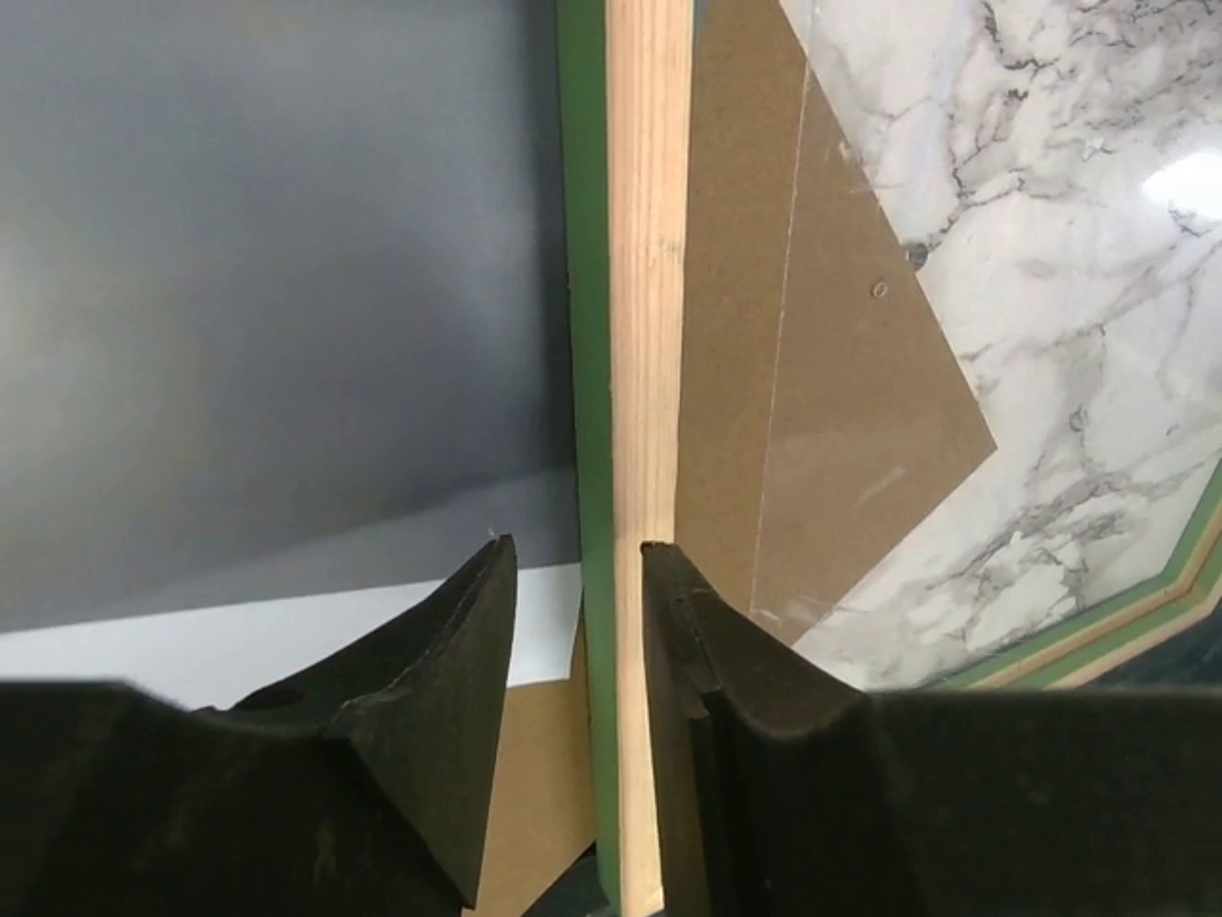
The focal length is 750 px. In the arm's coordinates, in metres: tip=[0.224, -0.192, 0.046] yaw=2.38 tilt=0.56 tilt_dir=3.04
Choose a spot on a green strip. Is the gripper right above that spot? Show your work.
Green strip: pixel (600, 581)
Where the gripper would land: (529, 488)
Offset right in the image ≈ 0.013 m
Offset up in the image ≈ -0.025 m
Image right, in the arm's axes = (cos(yaw), sin(yaw)) = (cos(2.38), sin(2.38)) = (-0.724, 0.690)
Image up, in the arm's axes = (-sin(yaw), cos(yaw)) = (-0.690, -0.724)
Move = offset right · image right + offset up · image up = 0.013 · (-0.724, 0.690) + (-0.025) · (-0.690, -0.724) = (0.008, 0.027) m
Goal = tip + move = (0.224, -0.192) + (0.008, 0.027) = (0.232, -0.165) m
Distance to move = √(0.008² + 0.027²) = 0.028 m
Lined up (within 0.02 m)? 0.028 ≥ 0.02, so no
